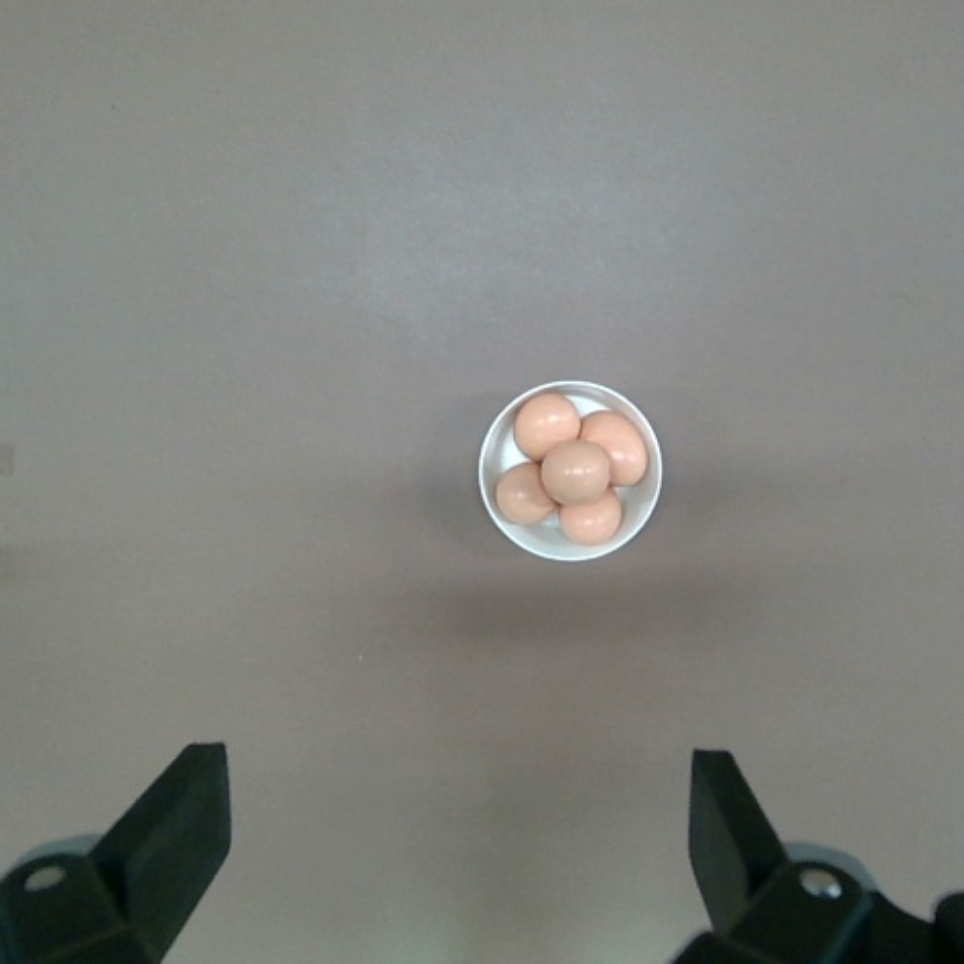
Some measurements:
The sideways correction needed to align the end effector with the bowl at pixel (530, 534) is 2 cm to the right.
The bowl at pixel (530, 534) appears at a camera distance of 54 cm.
